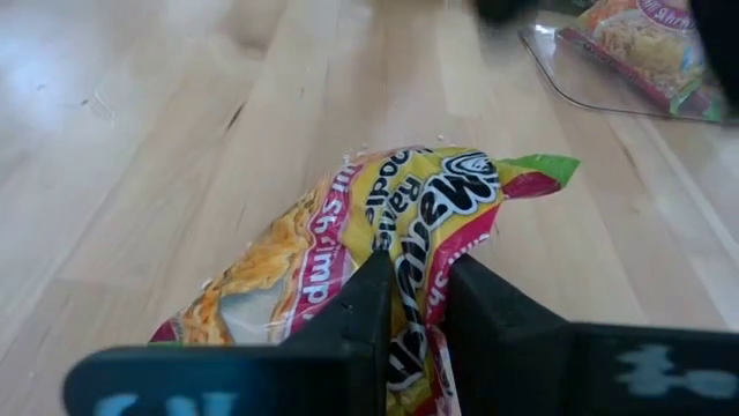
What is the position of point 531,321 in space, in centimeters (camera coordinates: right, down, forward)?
(2.8, 1.9, 6.4)

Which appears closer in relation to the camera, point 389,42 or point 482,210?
point 482,210

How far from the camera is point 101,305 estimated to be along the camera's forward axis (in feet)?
0.49

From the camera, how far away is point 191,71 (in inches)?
10.06

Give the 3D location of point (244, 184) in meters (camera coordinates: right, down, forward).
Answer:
(-0.067, -0.013, 0.202)

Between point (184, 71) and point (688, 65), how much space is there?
1.261 ft

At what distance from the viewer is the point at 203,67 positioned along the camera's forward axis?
26.1 cm

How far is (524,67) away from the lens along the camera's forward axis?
34.1 cm

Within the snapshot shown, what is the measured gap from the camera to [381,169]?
117 millimetres

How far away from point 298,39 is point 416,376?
0.29 m

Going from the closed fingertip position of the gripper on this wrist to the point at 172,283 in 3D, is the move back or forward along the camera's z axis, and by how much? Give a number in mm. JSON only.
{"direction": "forward", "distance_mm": 52}

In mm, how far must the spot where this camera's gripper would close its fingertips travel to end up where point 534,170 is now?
52

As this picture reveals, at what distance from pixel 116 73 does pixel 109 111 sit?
0.04 m

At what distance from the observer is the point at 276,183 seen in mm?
207

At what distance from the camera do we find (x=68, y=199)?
178 millimetres

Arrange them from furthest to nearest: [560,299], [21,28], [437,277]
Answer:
1. [21,28]
2. [560,299]
3. [437,277]

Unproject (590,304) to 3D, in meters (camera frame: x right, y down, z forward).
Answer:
(0.115, 0.049, 0.191)

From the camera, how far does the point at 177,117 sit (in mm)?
226

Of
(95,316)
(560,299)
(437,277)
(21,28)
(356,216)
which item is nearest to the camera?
(437,277)

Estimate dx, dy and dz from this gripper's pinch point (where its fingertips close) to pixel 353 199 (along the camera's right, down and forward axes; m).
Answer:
(-0.015, -0.021, 0.007)

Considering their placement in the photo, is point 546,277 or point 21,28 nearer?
point 546,277

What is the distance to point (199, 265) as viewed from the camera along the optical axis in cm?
16.9

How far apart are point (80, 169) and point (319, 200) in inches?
5.84

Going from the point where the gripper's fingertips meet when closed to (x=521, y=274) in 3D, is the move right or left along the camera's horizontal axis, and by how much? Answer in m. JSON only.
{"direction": "right", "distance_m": 0.070}

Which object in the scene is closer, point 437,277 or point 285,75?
point 437,277

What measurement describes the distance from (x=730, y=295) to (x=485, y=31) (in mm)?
293

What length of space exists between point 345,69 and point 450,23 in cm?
15.1
